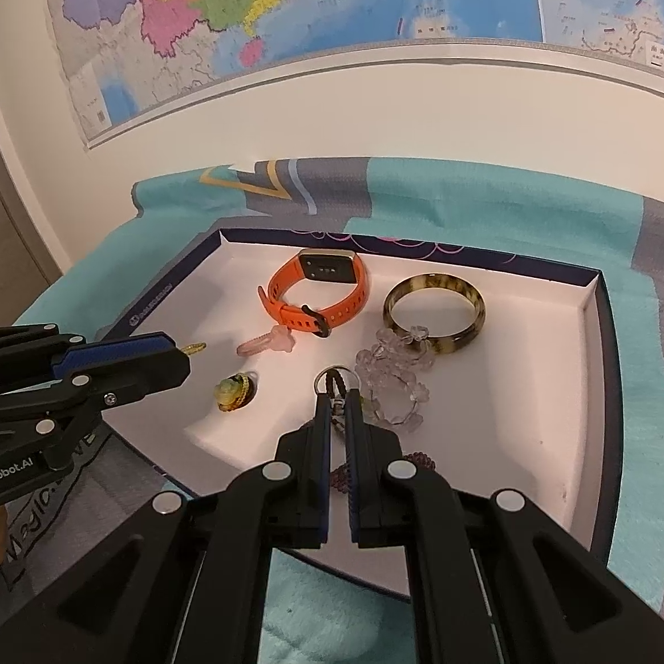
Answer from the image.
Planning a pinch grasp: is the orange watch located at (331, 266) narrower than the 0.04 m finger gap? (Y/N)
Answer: N
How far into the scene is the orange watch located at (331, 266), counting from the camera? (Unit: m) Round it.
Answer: Approximately 0.24 m
